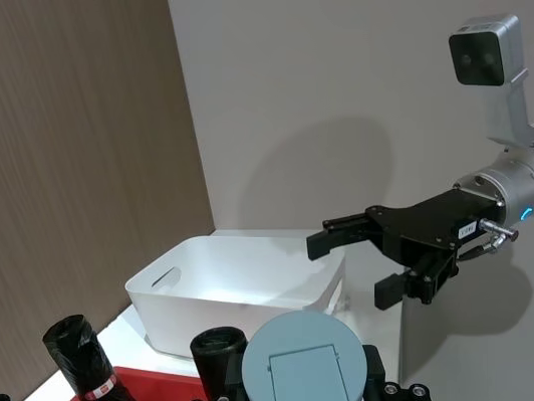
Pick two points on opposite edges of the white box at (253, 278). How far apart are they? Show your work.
True size ≈ 32.2 cm
Opposite edges: (139, 312), (343, 253)
Apparent size = √((343 - 139)² + (312 - 253)²) = 212 px
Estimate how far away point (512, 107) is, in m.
0.295
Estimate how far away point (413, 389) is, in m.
0.154
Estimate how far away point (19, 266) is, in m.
0.535
